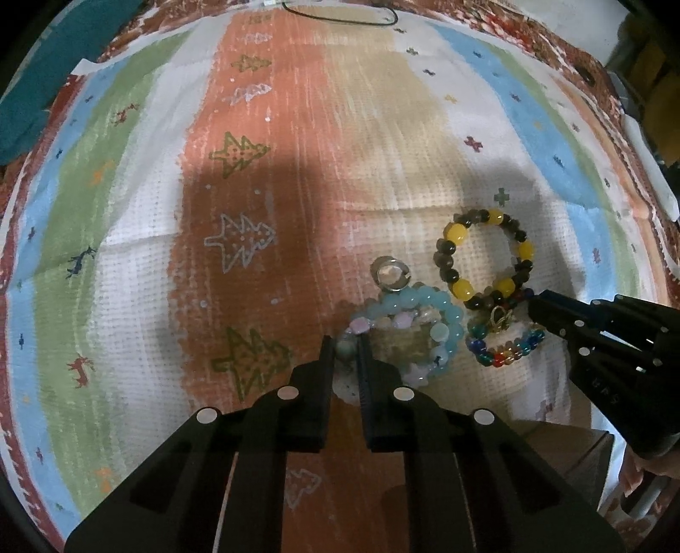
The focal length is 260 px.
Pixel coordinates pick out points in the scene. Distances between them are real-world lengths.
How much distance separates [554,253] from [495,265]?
0.240ft

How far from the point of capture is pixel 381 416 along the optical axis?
0.227ft

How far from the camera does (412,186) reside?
163mm

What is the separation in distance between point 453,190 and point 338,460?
0.184 meters

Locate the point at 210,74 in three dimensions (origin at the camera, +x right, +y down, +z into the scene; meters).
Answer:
(-0.130, -0.199, 0.168)

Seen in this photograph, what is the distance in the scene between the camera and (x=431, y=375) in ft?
0.438

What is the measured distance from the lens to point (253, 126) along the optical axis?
15.8cm

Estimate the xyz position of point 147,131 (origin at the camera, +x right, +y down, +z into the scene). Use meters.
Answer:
(-0.168, -0.127, 0.147)

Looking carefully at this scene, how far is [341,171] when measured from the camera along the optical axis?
6.25 inches

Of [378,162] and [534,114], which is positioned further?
[534,114]

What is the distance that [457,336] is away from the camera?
0.466 feet

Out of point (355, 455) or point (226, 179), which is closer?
point (355, 455)

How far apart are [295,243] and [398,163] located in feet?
0.303

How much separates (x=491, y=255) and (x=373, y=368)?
121 mm

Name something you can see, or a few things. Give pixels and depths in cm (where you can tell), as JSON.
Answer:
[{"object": "teal cloth", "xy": [46, 81]}, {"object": "striped cloth", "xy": [127, 212], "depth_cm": 12.8}, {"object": "brown box", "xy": [570, 451]}, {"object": "silver ring", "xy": [389, 274]}]

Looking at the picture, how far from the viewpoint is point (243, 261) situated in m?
0.135

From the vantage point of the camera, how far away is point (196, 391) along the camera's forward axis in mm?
111
